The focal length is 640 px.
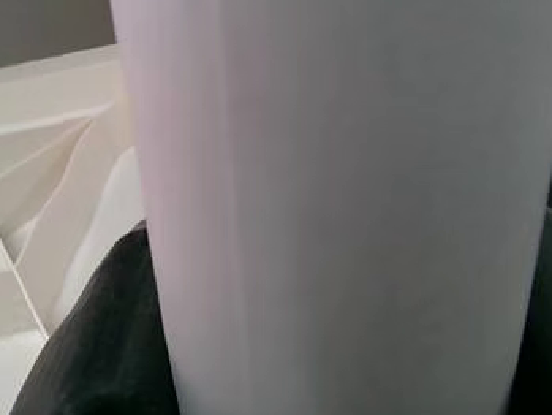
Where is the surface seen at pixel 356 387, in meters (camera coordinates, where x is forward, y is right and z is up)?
(0.055, 0.007, -0.015)

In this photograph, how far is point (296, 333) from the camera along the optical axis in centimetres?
5.4

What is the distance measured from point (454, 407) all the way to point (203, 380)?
0.074ft

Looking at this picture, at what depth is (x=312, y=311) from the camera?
0.175 feet

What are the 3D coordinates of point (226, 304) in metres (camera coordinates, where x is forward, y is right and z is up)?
(0.055, -0.004, -0.008)

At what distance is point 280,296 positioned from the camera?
0.054m

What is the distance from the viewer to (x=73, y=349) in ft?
0.202

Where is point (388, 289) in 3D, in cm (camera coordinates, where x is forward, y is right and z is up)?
(5.3, 0.9, -0.7)

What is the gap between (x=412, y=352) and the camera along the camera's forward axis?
0.055 meters

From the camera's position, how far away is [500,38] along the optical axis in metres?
0.054

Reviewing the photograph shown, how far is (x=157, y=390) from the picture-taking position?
60 mm

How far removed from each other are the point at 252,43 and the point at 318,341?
0.025 m

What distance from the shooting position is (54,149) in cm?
36.9

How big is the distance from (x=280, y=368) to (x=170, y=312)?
0.012 meters

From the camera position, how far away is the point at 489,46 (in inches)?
2.12
